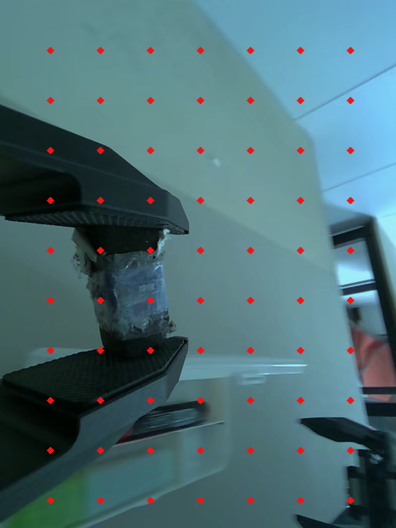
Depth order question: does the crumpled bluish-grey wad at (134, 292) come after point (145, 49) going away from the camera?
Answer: No
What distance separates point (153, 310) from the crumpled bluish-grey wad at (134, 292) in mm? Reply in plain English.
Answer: They're about 8 mm apart.
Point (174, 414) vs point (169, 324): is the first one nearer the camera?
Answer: No
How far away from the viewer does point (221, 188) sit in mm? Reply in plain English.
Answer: Roughly 469 mm.
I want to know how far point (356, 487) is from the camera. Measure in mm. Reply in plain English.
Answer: It's roughly 298 mm from the lens.
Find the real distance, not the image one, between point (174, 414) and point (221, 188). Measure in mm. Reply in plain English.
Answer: It comes to 312 mm.
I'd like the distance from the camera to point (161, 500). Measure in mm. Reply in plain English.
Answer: 250 mm or so.
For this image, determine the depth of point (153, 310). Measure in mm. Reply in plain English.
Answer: Maybe 91 mm.
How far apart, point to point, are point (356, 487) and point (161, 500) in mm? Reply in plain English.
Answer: I'd say 185 mm.
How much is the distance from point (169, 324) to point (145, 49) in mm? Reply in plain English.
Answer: I get 429 mm.
